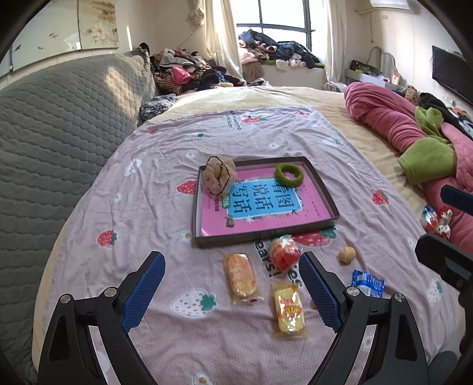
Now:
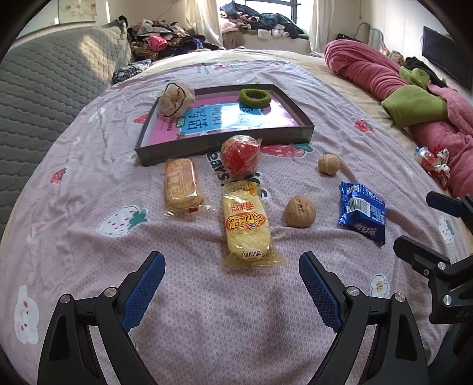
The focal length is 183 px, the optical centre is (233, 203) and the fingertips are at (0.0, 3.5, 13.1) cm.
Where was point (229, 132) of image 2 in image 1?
[273, 227]
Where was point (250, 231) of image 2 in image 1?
[292, 318]
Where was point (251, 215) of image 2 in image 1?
[293, 307]
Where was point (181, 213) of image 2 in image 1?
[244, 302]
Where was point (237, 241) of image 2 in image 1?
[285, 324]
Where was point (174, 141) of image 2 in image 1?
[229, 233]
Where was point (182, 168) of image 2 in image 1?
[241, 265]
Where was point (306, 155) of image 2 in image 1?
[330, 242]
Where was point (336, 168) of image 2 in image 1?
[352, 259]
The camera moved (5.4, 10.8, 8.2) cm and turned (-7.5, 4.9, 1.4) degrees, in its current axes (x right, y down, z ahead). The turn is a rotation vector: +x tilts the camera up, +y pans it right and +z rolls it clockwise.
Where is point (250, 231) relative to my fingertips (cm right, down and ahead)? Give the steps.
In image 1: (292, 318)
Lens distortion: too large to triangulate
Depth ~ 15.7 cm
Right of the camera = (x - centre x) * depth / focal length = (250 - 233) * 15.7 / 183 = 1.5 cm
Down from the camera = (y - centre y) * depth / focal length = (231 - 203) * 15.7 / 183 = 2.4 cm
From the fingertips = (right, down, depth) - fingertips = (1.5, 2.4, 15.7) - (0.0, 3.5, 13.1) = (1.5, -1.1, 2.6) cm
Between the fingers? no
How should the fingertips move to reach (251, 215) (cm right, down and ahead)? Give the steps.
In image 1: (293, 307)
Lens distortion: too large to triangulate
Depth ~ 16.9 cm
Right of the camera = (x - centre x) * depth / focal length = (251 - 233) * 16.9 / 183 = 1.7 cm
Down from the camera = (y - centre y) * depth / focal length = (215 - 203) * 16.9 / 183 = 1.1 cm
From the fingertips = (right, down, depth) - fingertips = (1.7, 1.1, 16.9) - (0.0, 3.5, 13.1) = (1.7, -2.4, 3.8) cm
Between the fingers? no
